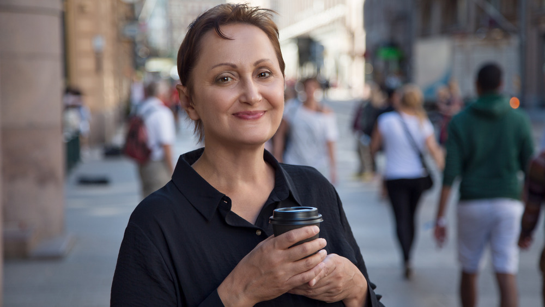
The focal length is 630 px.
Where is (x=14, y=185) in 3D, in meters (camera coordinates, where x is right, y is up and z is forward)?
(-3.13, -0.38, 7.70)

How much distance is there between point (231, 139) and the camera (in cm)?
184

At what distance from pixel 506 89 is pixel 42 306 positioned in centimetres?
2531

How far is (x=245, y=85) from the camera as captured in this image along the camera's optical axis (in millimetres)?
1812

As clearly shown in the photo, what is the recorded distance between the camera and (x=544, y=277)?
165 inches

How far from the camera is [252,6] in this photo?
1.95 metres

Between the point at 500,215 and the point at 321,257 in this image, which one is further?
the point at 500,215

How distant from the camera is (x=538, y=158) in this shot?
160 inches

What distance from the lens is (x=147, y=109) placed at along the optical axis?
7.72 meters

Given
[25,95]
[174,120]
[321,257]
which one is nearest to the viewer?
[321,257]

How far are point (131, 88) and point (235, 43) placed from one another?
136ft

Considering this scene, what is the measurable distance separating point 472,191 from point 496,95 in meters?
0.79

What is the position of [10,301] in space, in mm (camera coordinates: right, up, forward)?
(-2411, -1365, 5832)

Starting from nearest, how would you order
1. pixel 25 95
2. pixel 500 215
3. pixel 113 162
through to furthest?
pixel 500 215 → pixel 25 95 → pixel 113 162

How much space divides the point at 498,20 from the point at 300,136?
22564 mm

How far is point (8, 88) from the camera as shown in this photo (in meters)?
7.70

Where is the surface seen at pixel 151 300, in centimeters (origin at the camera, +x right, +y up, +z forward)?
(-32, -39, 168)

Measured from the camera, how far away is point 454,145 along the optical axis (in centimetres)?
504

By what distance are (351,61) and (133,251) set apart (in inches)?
3094

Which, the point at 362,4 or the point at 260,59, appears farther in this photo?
the point at 362,4

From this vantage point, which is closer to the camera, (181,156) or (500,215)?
(181,156)

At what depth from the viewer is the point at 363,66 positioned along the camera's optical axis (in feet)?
234

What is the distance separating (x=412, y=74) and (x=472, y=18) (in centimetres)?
1078
